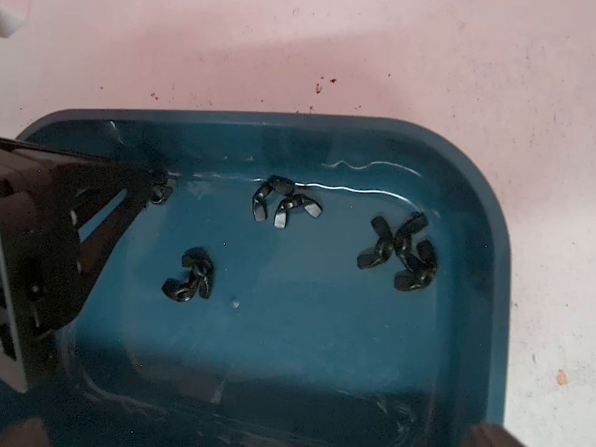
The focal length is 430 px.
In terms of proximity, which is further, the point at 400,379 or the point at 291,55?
the point at 291,55

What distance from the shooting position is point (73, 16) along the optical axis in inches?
11.79

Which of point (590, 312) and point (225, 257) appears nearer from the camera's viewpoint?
point (590, 312)

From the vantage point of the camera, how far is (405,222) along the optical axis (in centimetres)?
23.3

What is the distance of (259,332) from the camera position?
0.800 ft

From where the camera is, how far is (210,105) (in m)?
0.27

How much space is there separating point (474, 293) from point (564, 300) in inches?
2.15

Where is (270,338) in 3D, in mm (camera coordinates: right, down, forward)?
(-17, 60, 242)

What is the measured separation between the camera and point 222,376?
246mm

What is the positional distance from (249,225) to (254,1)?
0.14 metres

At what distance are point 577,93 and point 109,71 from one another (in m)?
0.28

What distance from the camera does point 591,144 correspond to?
221 mm

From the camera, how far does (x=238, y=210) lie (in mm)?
254

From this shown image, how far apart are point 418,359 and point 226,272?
11.3cm

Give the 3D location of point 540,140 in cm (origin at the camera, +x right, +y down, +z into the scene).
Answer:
(12.1, -3.9, 22.5)

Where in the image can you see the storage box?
[496, 286]

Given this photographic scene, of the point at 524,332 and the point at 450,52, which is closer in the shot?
the point at 524,332

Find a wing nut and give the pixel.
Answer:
(162, 190)

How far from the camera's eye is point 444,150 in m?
0.18
